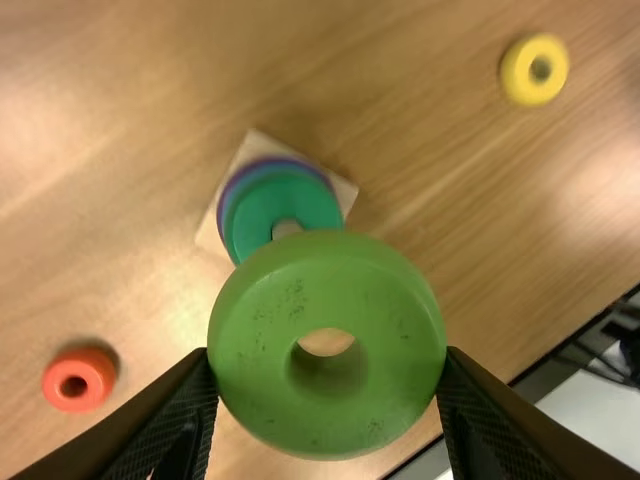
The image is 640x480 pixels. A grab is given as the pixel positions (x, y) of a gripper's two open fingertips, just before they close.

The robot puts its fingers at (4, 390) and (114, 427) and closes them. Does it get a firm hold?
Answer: No

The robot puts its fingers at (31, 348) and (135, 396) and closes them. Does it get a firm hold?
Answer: Yes

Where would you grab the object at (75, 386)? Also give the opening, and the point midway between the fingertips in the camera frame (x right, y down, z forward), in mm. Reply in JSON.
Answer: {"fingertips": [[41, 349], [125, 397]], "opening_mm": 65, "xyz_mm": [-166, 95, 271]}

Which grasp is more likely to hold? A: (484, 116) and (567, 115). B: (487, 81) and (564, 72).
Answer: B

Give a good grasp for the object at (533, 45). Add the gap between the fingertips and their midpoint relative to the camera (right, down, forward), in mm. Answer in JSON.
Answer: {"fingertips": [[516, 26], [535, 120]], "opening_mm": 69, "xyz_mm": [153, -124, 292]}

